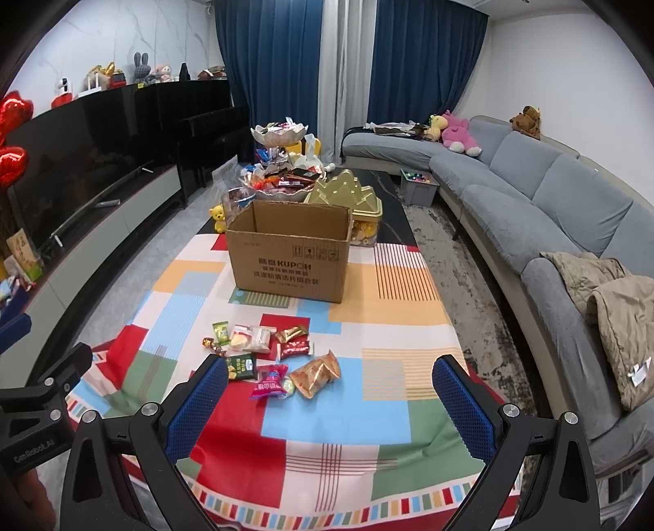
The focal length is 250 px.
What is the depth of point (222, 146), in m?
1.806
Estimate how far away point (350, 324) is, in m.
0.477
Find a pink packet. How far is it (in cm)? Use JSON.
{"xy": [270, 382], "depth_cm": 34.2}
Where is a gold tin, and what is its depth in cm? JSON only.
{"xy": [348, 196], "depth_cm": 59.9}
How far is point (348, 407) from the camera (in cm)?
35.3
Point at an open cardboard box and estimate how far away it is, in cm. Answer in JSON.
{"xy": [288, 255], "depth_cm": 44.6}
